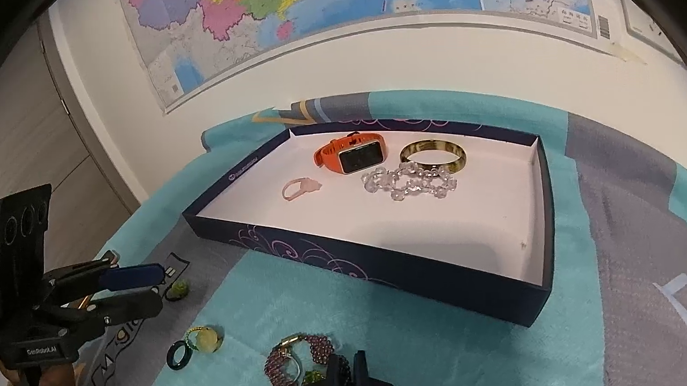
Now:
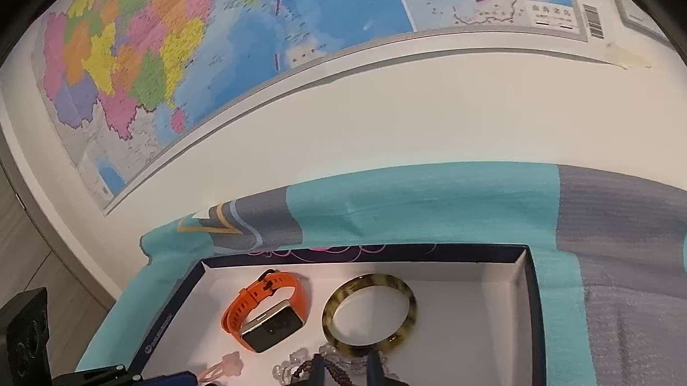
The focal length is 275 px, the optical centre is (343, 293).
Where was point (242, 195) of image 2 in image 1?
[327, 95]
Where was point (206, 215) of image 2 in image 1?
[288, 108]
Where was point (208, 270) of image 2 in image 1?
[292, 136]
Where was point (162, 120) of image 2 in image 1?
[268, 27]
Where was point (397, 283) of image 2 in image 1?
[453, 147]
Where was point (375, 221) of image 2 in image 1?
hidden
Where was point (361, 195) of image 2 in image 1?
[428, 104]
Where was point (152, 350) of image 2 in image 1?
[235, 179]
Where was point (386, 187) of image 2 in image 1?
[447, 102]
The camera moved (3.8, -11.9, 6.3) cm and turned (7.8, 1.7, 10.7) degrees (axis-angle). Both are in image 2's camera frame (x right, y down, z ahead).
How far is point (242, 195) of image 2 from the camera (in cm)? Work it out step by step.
Match in image 1: (327, 95)
Lens distortion: too large to triangulate
Estimated depth ~ 31.0 cm
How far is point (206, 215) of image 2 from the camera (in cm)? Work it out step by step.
Match in image 1: (288, 108)
Lens distortion: too large to triangulate
Estimated depth ~ 33.7 cm
